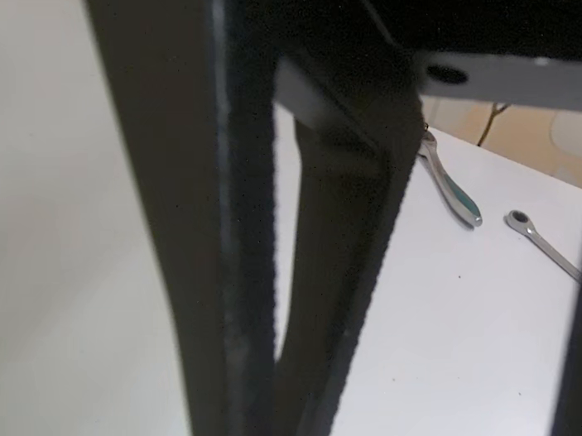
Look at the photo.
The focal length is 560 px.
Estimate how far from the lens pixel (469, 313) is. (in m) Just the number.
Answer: 0.391
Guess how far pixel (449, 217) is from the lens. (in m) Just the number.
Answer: 0.485
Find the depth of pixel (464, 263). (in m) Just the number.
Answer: 0.437
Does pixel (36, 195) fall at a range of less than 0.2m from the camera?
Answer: no
